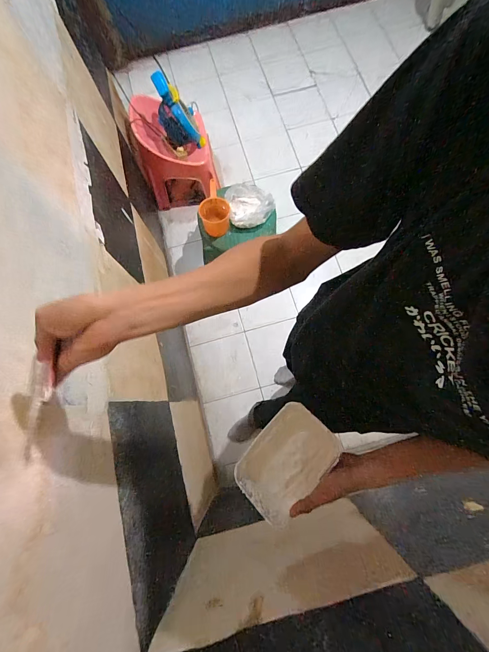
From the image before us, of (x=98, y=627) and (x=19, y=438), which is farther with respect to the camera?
(x=98, y=627)

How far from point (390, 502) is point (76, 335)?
0.665 metres

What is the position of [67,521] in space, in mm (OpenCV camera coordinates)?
(-227, 251, 369)

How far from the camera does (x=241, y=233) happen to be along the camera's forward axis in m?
1.345

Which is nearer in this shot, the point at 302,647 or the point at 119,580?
the point at 302,647

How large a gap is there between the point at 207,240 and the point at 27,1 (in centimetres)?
80.3

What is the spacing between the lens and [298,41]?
70.78 inches

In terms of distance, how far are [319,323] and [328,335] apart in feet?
0.094

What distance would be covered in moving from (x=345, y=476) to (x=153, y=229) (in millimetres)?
1485

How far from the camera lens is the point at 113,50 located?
5.814ft

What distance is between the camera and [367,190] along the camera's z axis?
1.055 ft

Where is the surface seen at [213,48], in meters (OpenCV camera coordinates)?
(-0.205, -1.813, 1.878)

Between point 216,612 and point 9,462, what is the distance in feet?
1.482

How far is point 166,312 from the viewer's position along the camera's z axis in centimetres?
30.9

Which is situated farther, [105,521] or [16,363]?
[105,521]

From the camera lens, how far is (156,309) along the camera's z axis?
303 millimetres

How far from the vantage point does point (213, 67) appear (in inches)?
71.25

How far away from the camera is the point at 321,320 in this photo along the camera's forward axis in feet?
1.806

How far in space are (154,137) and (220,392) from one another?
4.103ft

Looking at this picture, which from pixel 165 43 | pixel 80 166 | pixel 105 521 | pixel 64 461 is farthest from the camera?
pixel 165 43

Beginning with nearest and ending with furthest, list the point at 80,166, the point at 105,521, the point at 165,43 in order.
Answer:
the point at 105,521 < the point at 80,166 < the point at 165,43

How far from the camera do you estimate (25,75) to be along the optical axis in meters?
0.560

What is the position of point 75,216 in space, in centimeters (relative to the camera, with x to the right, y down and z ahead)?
(-36.4, -23.6, 62.0)
